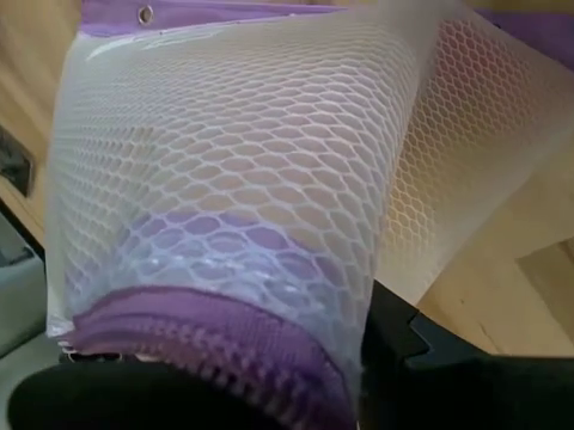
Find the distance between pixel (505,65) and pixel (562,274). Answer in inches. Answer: approximately 5 in
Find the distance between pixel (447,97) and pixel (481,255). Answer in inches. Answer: approximately 4 in
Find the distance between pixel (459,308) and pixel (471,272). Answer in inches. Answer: approximately 1 in
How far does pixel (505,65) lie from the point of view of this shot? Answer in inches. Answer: approximately 7 in
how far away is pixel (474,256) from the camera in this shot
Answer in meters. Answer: approximately 0.24 m
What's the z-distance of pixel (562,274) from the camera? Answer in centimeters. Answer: approximately 22 cm
